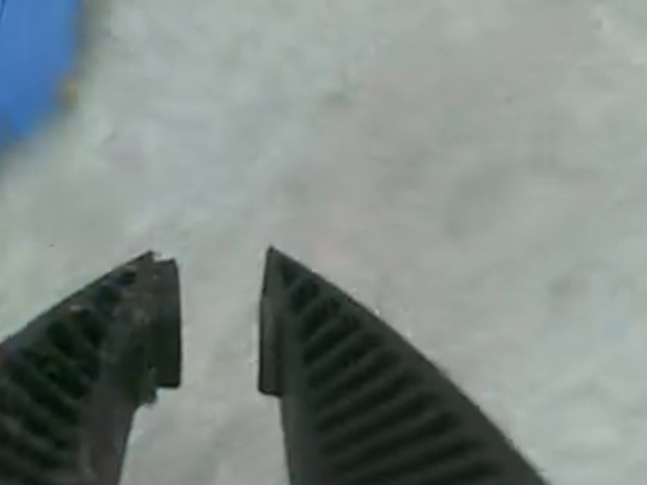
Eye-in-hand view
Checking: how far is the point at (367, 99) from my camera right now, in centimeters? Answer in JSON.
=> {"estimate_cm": 26.6}
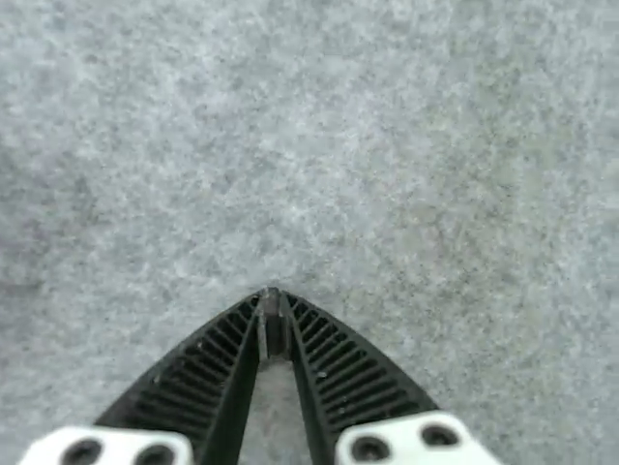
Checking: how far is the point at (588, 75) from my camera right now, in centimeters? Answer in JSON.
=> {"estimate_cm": 13.8}
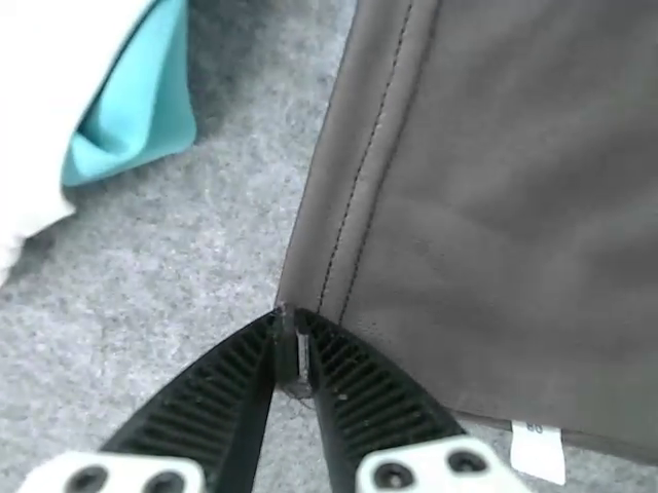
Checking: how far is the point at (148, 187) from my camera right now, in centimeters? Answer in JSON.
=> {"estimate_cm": 12.6}
